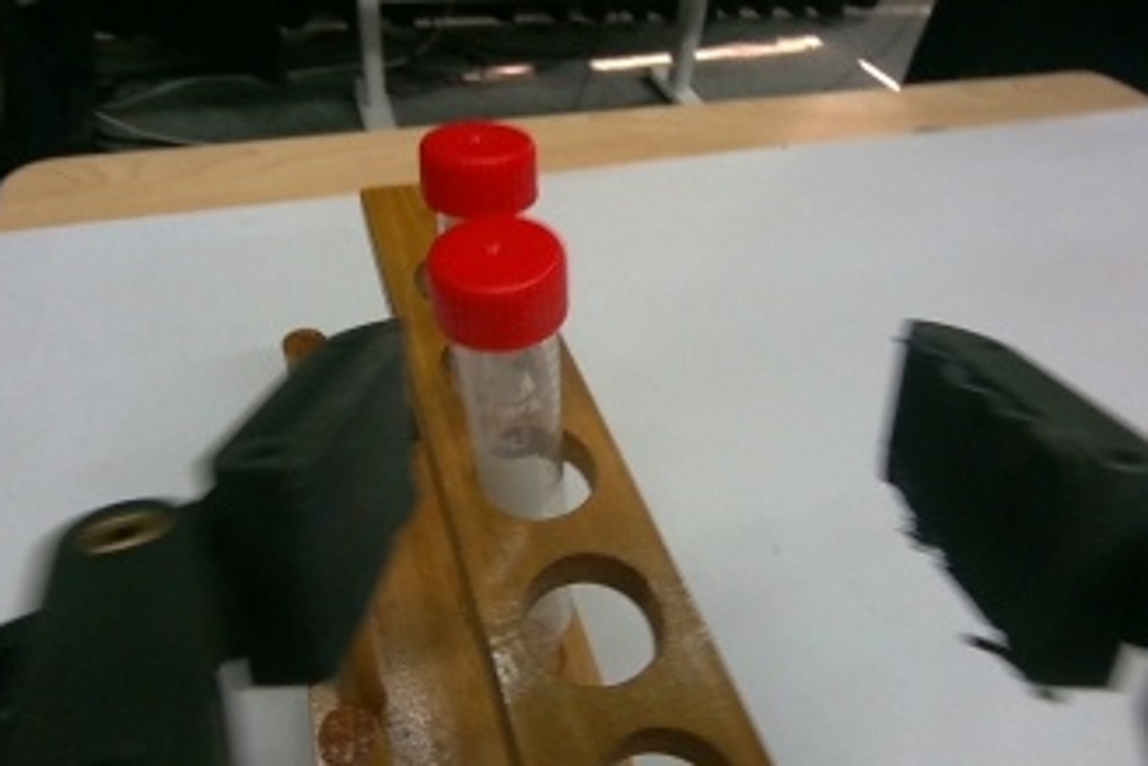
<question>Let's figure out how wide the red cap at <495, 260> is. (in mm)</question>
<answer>From the image, the width of the red cap at <495, 260> is estimated at 19 mm.</answer>
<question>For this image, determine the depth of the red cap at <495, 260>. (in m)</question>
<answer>Seen from the camera, the red cap at <495, 260> lies at a depth of 0.110 m.</answer>
